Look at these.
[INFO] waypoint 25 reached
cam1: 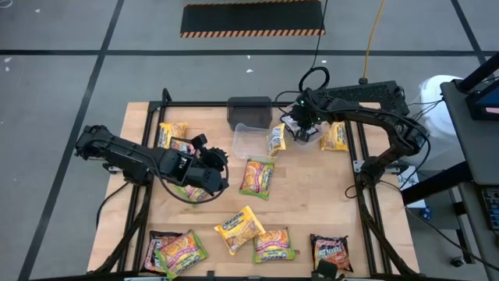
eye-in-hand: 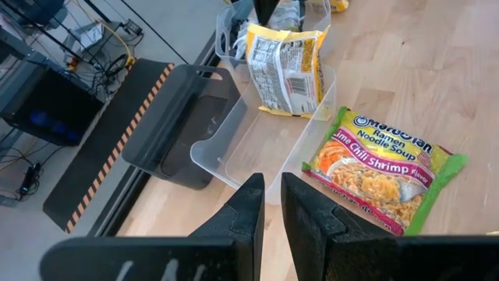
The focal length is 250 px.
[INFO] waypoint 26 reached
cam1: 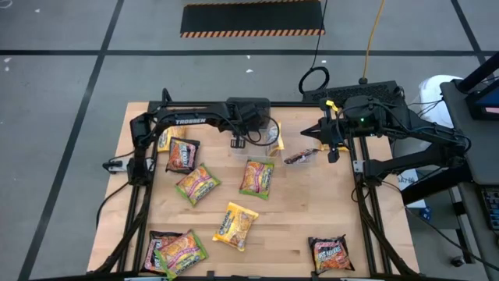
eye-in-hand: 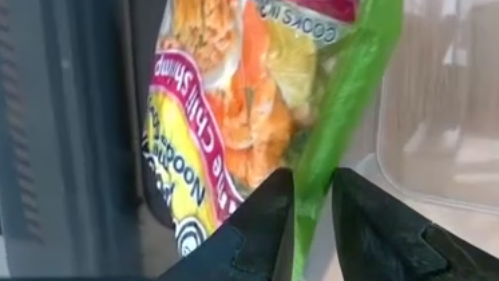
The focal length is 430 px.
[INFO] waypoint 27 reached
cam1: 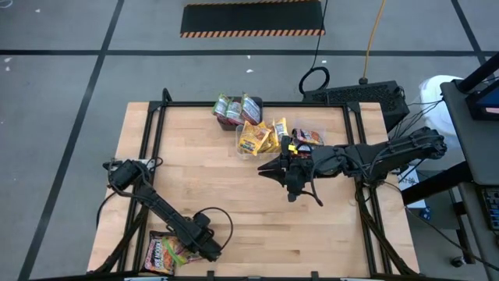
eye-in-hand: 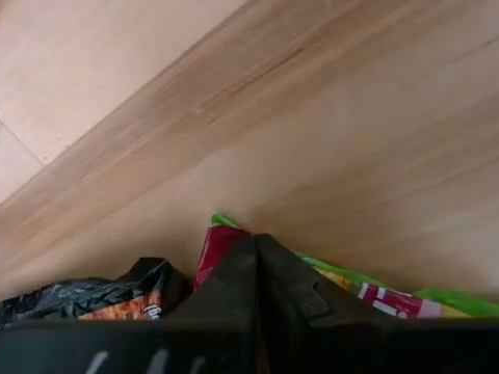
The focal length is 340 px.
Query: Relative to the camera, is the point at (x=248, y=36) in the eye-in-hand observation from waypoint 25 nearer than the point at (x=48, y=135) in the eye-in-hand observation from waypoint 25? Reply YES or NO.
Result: YES
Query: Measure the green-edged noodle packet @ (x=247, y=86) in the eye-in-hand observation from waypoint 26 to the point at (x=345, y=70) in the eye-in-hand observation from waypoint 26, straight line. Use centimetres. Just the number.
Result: 2.9
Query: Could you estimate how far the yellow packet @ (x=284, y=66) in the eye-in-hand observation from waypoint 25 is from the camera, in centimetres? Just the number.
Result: 32.0
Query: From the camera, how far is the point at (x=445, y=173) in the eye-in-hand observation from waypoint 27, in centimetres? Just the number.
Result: 7.9
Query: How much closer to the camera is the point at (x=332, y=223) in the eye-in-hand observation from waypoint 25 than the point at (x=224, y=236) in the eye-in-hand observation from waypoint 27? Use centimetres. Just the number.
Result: 3.5
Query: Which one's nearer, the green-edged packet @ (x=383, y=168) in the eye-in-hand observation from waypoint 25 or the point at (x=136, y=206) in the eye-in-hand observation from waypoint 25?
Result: green-edged packet @ (x=383, y=168) in the eye-in-hand observation from waypoint 25
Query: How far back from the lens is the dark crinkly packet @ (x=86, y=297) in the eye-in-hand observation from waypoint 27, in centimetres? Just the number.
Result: 11.0
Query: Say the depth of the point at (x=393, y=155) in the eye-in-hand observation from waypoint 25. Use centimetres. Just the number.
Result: 28.9
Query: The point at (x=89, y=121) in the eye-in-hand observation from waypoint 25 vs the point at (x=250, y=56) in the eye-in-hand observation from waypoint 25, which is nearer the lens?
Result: point at (x=250, y=56) in the eye-in-hand observation from waypoint 25
